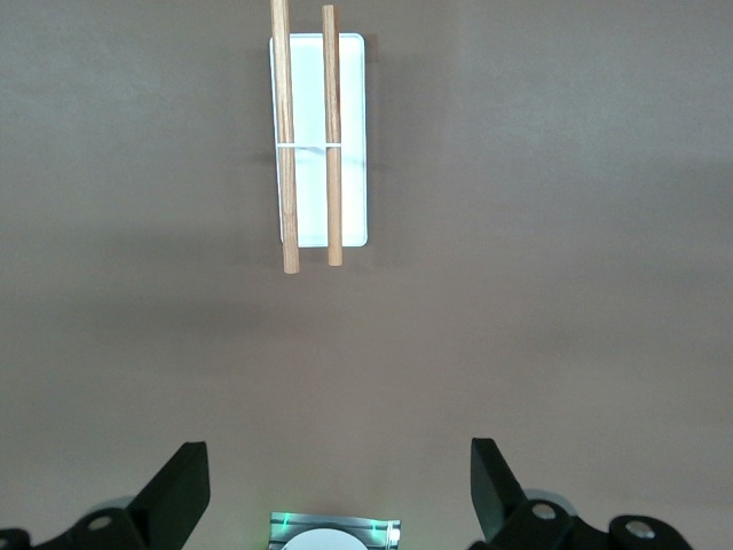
Estimate the camera's range to the rack seen at [352, 139]. Give it in meters. Answer in JSON.
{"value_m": 0.511}
ok so the point at [72, 175] and the point at [272, 479], which one is further away from the camera in this shot
Answer in JSON.
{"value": "point at [272, 479]"}
What depth does the camera see the point at [583, 132] at in meters? Answer in JSON.
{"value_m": 0.520}
The point at [551, 76] or the point at [660, 363]: which one is nearer the camera? Answer in JSON.
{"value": "point at [551, 76]"}
